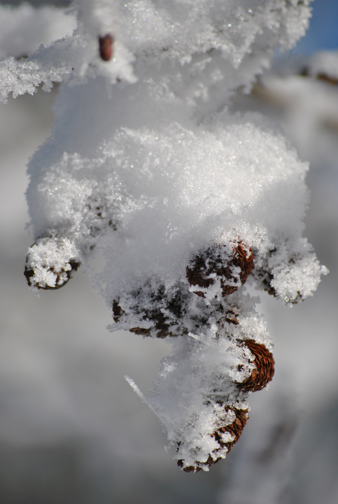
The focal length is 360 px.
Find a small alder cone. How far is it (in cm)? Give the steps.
Position in the image: (221, 439)
Endpoints: (193, 472), (248, 411)
Size in the image = sqrt((248 - 193)^2 + (472 - 411)^2) = 82 px
Actual size: about 1.2 cm
Distance = focal length * actual size / size in the image = 360 * 1.2 / 82 = 5.3 cm
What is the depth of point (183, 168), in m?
0.06
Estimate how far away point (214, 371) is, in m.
0.05
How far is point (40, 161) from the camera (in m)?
0.06
